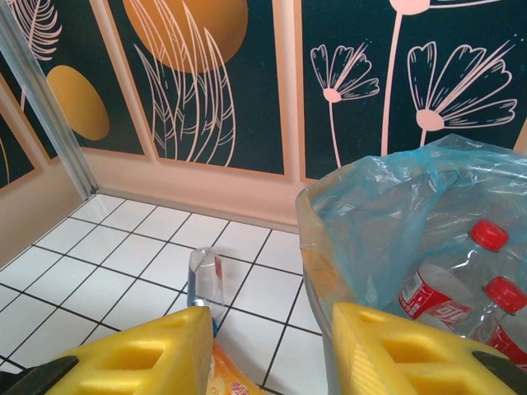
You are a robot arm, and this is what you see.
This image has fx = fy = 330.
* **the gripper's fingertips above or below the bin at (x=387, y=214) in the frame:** Below.
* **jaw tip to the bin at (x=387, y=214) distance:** 249 mm.
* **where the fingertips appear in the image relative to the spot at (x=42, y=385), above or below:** Above.
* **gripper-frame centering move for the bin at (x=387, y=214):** Right 116 mm, then down 78 mm.
